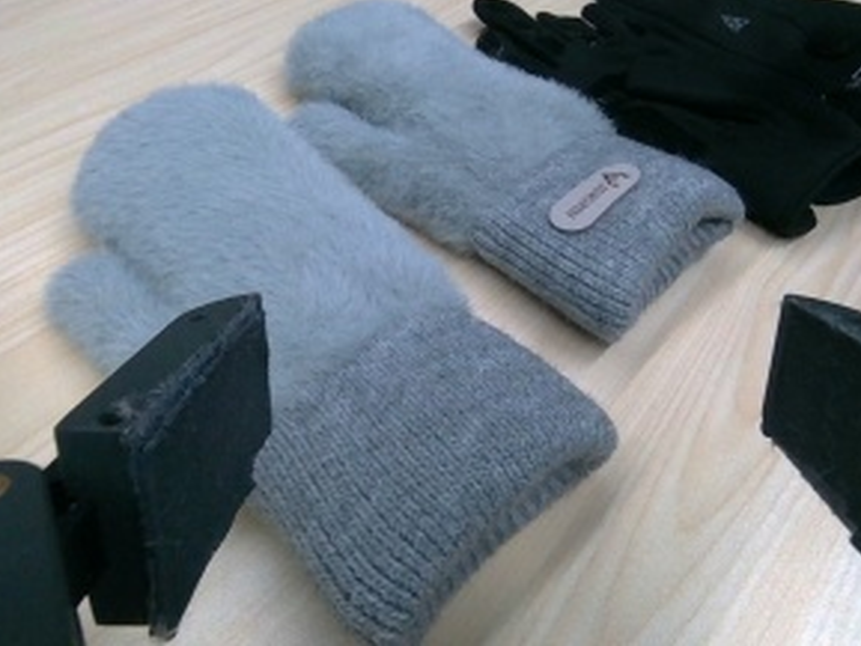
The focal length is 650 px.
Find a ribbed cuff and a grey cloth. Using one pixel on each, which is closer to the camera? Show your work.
Ribbed cuff: at (433, 442), depth ≈ 15.2 cm
Grey cloth: at (469, 144), depth ≈ 23.8 cm
Compare the depths: 15.2 < 23.8
Closer to the camera: ribbed cuff
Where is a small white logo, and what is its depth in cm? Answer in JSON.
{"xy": [591, 197], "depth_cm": 21.4}
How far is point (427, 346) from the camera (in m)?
0.177
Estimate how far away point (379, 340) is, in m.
0.179
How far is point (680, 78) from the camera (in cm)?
30.9
